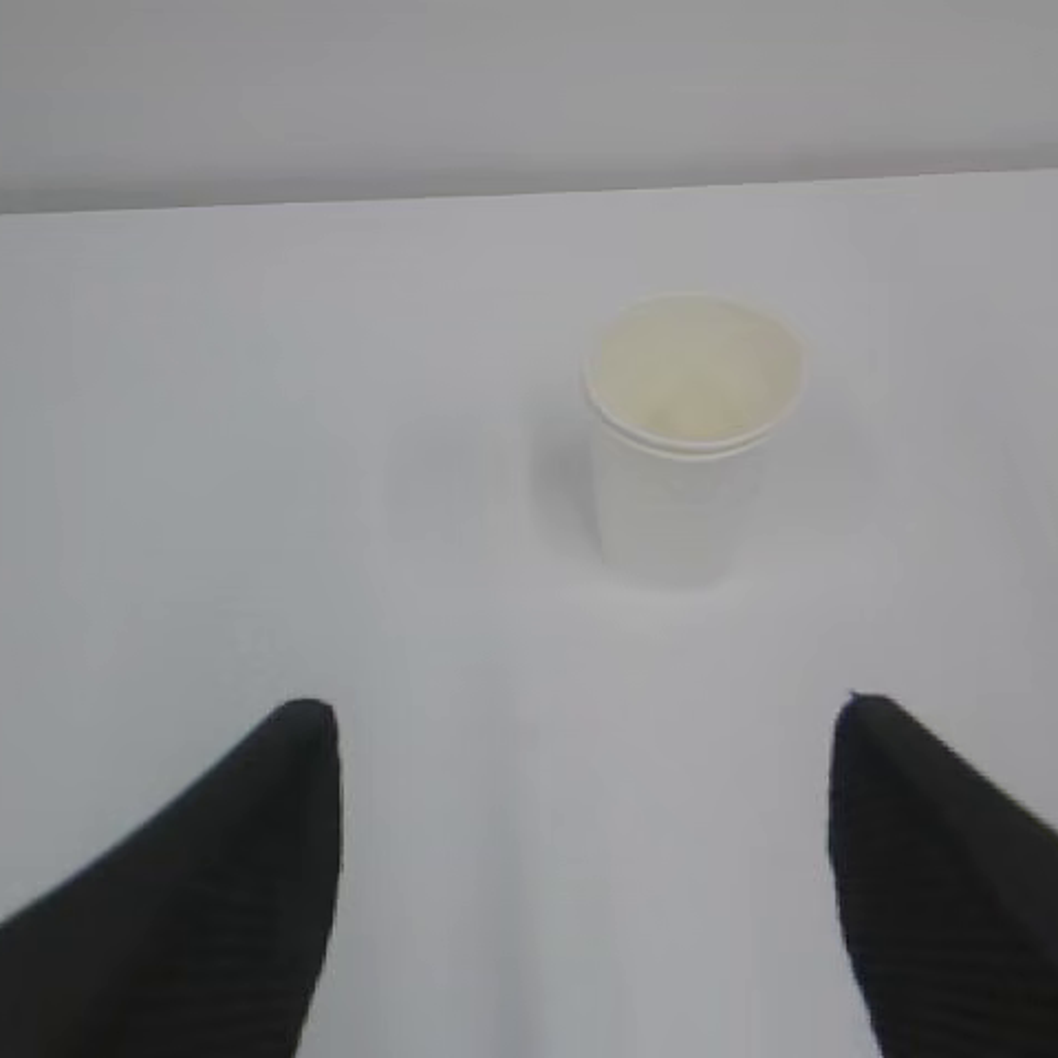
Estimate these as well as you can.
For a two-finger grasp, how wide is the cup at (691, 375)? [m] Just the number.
0.057
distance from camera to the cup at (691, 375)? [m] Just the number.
0.364
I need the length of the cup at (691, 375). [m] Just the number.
0.098
